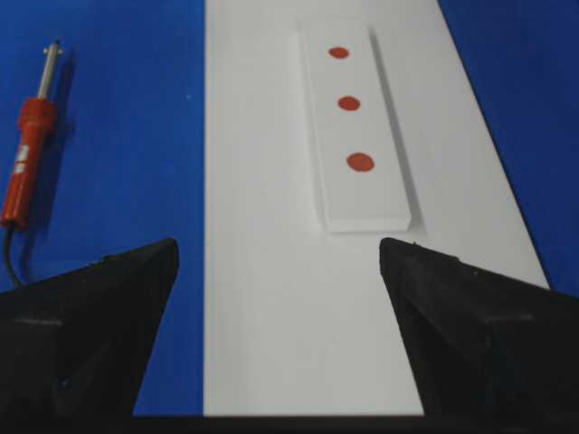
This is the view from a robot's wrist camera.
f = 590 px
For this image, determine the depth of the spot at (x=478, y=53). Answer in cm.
Close to 52.8 cm.
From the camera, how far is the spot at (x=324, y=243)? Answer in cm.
Maybe 39.1 cm.
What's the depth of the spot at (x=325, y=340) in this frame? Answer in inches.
13.7 in.
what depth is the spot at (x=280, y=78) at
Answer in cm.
It's 49.6 cm away.
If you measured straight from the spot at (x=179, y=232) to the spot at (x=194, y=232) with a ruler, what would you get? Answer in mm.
Approximately 10 mm.
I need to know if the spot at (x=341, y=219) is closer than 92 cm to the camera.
yes
